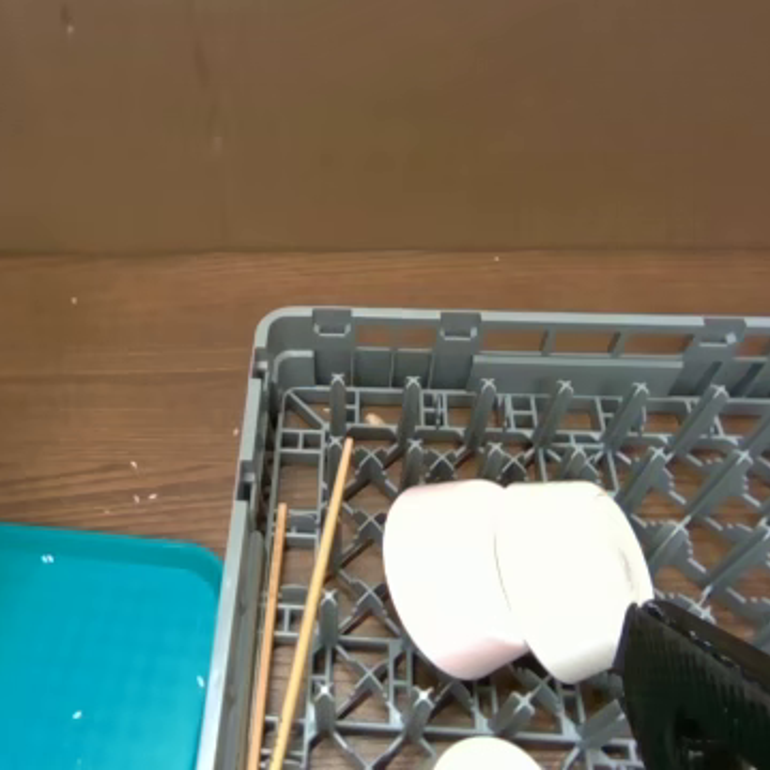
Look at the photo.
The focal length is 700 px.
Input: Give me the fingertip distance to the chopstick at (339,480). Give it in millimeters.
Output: 344
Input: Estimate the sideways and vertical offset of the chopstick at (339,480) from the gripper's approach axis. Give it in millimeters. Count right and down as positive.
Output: [27, 166]
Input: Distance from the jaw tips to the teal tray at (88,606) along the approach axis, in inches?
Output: 12.3
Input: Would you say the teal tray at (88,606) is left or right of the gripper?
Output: left
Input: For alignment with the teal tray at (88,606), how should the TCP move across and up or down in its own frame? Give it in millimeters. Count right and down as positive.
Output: [-148, 280]
